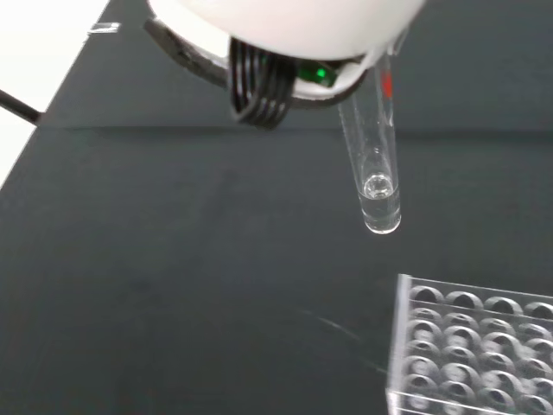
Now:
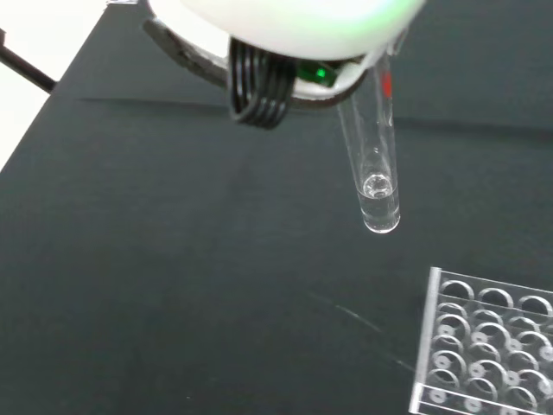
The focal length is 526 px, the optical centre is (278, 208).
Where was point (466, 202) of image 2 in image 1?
[437, 209]
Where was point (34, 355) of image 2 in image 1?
[27, 380]
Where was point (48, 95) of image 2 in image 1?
[34, 126]
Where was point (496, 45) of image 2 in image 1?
[463, 55]
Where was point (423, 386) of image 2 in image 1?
[396, 392]
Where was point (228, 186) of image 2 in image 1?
[209, 205]
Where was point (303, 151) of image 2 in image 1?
[281, 168]
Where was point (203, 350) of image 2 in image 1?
[188, 367]
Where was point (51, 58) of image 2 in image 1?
[36, 90]
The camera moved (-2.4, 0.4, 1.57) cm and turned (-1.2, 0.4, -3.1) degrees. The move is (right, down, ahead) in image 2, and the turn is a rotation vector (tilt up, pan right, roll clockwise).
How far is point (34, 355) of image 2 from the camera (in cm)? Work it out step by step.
Same point in image 1: (27, 380)
Lens distortion: small
With the camera's turn undone = (27, 380) rotated by (1.2, -0.4, 3.1) degrees = (15, 355)
Parallax in x = 15 - 34 = -19 px
Pixels from centre = 15 - 278 = -263 px
Depth = (focal length * move right - pixels from centre * move ahead) / parallax = (526 * (-2.4) - (-263) * 1.57) / (-19) = (-1262.4 - (-412.91)) / (-19) = -849.49 / (-19) = 44.7 cm
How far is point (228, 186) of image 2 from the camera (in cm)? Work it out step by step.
Same point in image 1: (209, 205)
Lens distortion: small
With the camera's turn undone = (209, 205) rotated by (1.2, -0.4, 3.1) degrees = (206, 190)
Parallax in x = 206 - 228 = -22 px
Pixels from centre = 206 - 278 = -72 px
Depth = (focal length * move right - pixels from centre * move ahead) / parallax = (526 * (-2.4) - (-72) * 1.57) / (-22) = (-1262.4 - (-113.04)) / (-22) = -1149.36 / (-22) = 52.2 cm
